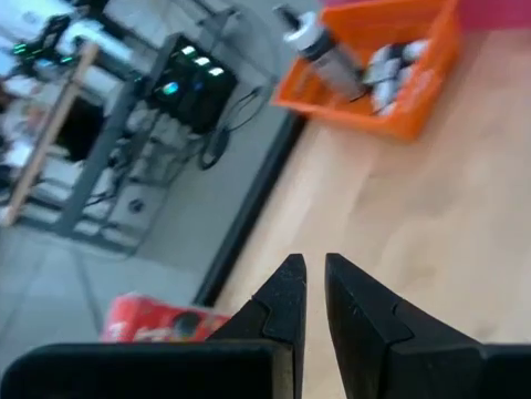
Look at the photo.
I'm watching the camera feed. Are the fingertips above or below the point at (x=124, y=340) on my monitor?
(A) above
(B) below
(A)
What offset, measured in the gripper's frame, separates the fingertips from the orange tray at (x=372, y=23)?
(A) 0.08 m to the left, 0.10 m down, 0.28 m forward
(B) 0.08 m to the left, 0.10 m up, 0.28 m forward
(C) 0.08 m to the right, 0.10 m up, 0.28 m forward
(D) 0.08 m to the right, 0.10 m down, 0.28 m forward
(C)
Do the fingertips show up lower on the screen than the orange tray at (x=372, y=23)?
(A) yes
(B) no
(A)
